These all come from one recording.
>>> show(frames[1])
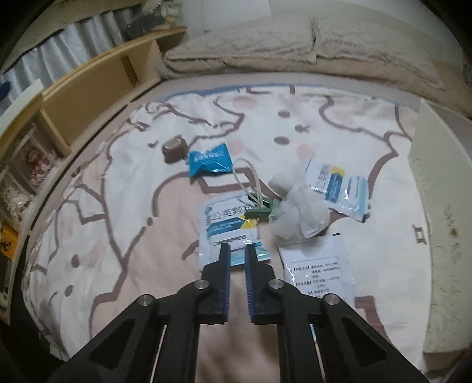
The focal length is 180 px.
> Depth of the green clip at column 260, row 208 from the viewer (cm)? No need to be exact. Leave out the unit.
19
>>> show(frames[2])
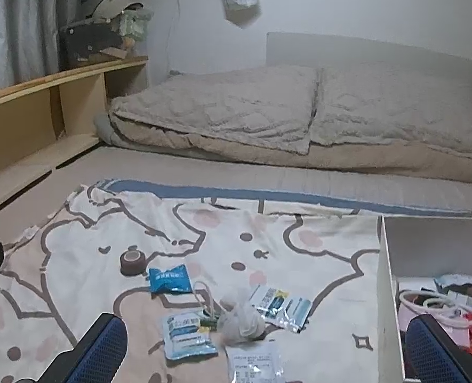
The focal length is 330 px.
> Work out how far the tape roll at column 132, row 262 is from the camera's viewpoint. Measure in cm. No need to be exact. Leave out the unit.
53
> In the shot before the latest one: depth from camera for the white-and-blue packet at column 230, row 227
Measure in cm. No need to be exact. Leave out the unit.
18
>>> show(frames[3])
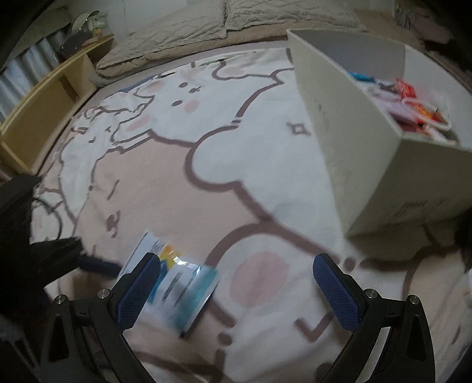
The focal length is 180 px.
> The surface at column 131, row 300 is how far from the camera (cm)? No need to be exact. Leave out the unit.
6
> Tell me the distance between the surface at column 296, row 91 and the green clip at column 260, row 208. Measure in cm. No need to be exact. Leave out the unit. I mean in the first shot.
30
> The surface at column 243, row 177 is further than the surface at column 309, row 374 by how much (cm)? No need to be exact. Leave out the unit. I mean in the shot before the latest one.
60
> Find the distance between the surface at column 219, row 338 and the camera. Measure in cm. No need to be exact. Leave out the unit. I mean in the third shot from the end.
12
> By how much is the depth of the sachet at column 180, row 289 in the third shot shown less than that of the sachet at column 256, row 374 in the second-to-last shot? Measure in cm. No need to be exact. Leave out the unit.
20
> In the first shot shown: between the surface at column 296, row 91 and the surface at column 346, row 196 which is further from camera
surface at column 296, row 91
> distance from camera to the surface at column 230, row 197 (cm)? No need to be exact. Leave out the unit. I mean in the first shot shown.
21
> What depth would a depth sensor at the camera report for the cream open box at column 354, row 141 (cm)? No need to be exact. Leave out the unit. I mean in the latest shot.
9
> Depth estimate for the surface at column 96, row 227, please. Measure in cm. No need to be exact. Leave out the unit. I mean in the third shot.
19
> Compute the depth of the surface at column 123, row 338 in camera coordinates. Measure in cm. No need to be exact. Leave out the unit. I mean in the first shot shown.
4
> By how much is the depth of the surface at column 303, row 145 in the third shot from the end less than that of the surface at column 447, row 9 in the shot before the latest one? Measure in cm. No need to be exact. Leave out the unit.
73
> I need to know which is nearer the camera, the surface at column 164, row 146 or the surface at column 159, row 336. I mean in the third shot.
surface at column 159, row 336
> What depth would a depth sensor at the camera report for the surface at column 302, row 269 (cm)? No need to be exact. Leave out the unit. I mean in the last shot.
13
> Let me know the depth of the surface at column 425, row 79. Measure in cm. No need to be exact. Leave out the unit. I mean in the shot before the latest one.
103
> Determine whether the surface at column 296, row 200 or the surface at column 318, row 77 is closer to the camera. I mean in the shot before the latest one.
surface at column 296, row 200
